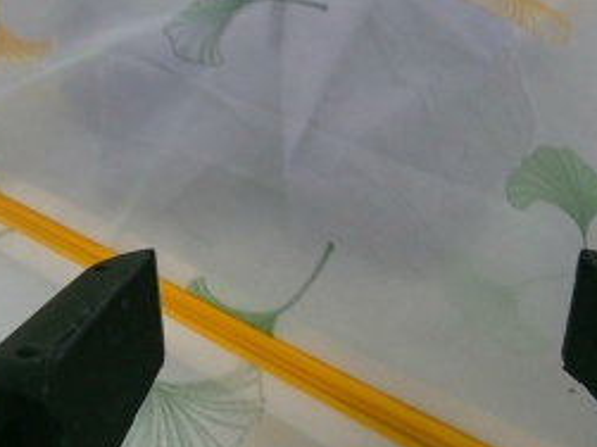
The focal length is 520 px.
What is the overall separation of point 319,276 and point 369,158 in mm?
47

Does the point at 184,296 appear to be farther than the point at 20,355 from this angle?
Yes

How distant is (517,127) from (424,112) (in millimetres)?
36

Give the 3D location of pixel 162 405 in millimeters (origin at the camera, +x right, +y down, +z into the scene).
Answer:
(-43, 58, 164)

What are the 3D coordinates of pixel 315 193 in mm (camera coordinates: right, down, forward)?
(6, -11, 187)

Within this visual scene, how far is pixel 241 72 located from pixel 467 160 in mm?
88

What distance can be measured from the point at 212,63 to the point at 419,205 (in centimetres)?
9.3

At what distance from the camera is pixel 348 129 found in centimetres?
18.5

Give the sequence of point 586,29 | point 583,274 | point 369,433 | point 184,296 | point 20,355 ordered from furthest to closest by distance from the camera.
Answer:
point 586,29, point 184,296, point 369,433, point 583,274, point 20,355

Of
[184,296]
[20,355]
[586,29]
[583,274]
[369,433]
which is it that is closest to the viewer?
[20,355]

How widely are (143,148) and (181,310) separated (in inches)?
2.64

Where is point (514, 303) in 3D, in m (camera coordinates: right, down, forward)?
(0.080, 0.029, 0.187)

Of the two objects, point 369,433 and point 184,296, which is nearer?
point 369,433

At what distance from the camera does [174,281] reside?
194mm

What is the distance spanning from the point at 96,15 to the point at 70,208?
0.086 m

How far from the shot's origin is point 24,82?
0.745 ft

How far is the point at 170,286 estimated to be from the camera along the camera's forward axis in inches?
7.49

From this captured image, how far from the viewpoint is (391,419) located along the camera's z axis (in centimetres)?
15.5

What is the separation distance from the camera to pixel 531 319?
7.17 inches

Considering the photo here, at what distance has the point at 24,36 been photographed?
0.786ft

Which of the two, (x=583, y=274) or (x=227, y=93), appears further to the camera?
(x=227, y=93)

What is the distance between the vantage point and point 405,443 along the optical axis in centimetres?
15.2

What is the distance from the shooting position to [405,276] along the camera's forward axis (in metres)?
0.187
